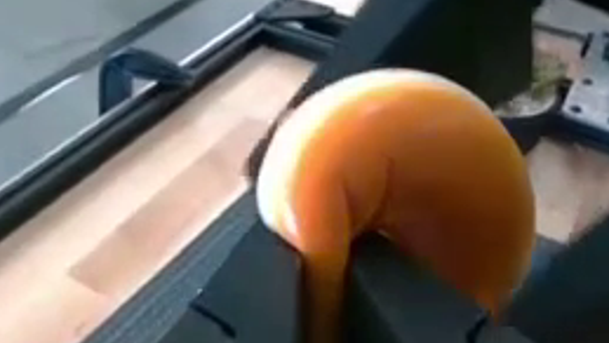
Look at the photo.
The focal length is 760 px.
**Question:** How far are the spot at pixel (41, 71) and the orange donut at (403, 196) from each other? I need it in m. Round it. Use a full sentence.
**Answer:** The segment joining the spot at pixel (41, 71) and the orange donut at (403, 196) has a length of 2.36 m.

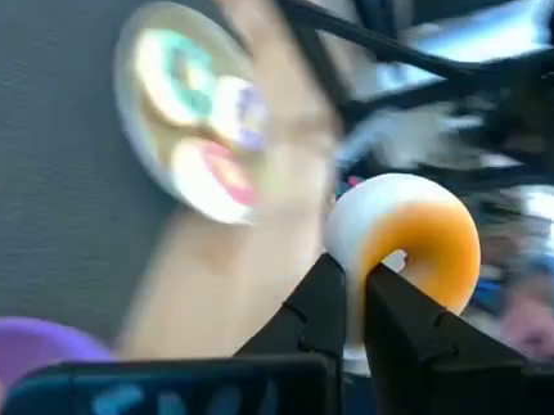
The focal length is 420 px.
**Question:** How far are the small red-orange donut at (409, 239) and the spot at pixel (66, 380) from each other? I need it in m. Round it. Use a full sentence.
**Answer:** The segment joining the small red-orange donut at (409, 239) and the spot at pixel (66, 380) has a length of 0.08 m.

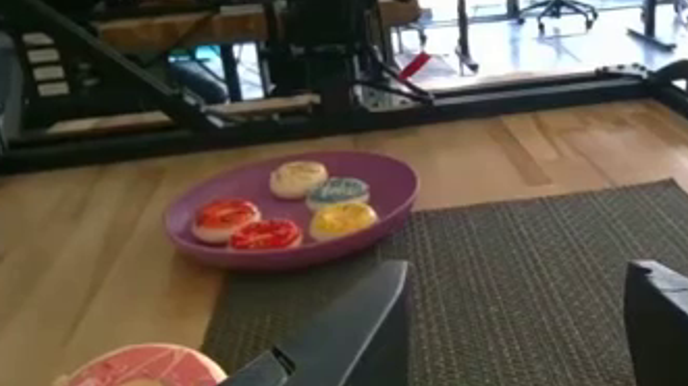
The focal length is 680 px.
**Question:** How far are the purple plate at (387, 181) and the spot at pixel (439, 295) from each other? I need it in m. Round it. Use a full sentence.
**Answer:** The segment joining the purple plate at (387, 181) and the spot at pixel (439, 295) has a length of 0.17 m.

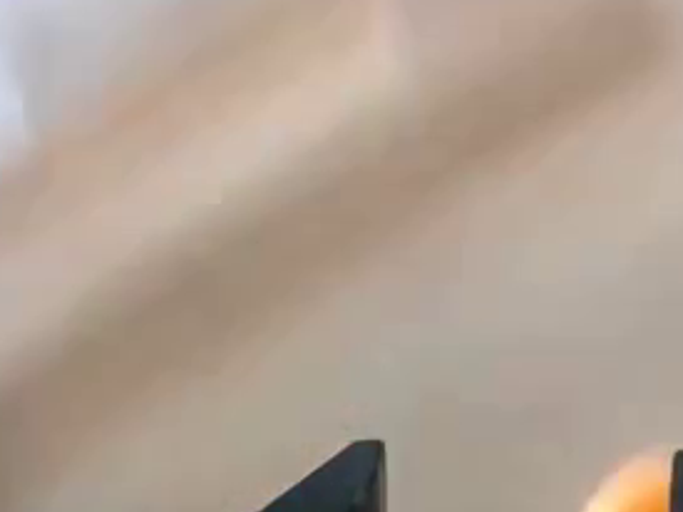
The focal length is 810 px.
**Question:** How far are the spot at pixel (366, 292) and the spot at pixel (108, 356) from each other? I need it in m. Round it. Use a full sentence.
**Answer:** The segment joining the spot at pixel (366, 292) and the spot at pixel (108, 356) has a length of 0.06 m.

